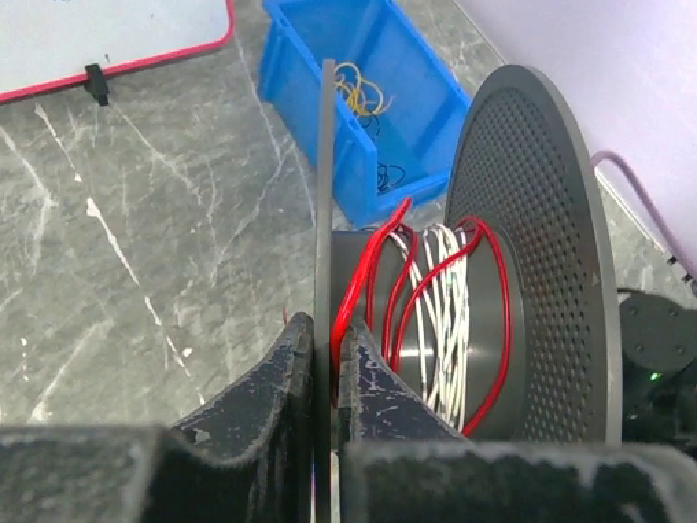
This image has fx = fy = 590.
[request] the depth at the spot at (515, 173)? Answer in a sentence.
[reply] Relative to the camera, the spot at (515, 173) sits at a depth of 18.4 cm.
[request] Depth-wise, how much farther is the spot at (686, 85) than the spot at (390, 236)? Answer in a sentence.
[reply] The extra depth of the spot at (686, 85) over the spot at (390, 236) is 52.9 cm.
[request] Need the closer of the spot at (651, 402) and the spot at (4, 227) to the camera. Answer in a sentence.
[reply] Comparing how far the spot at (651, 402) and the spot at (4, 227) are from the camera, the nearer is the spot at (651, 402).
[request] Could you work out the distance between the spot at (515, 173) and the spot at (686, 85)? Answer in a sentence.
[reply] Taking depth into account, the spot at (515, 173) and the spot at (686, 85) are 68.2 cm apart.
